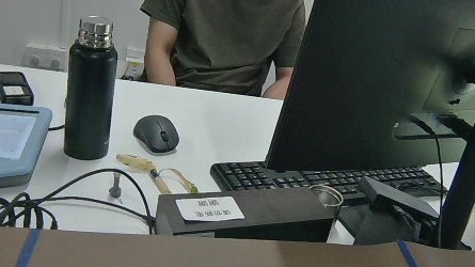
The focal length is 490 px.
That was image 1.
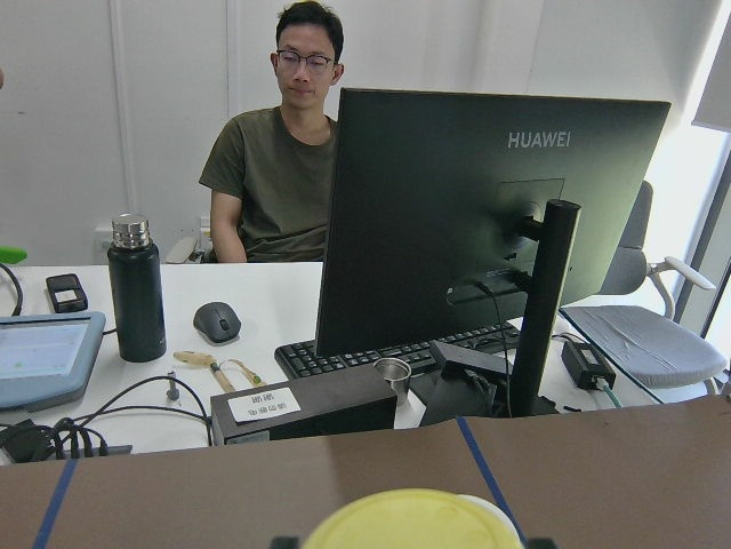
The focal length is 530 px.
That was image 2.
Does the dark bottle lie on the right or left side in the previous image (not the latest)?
left
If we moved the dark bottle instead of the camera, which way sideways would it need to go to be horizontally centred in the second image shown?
right
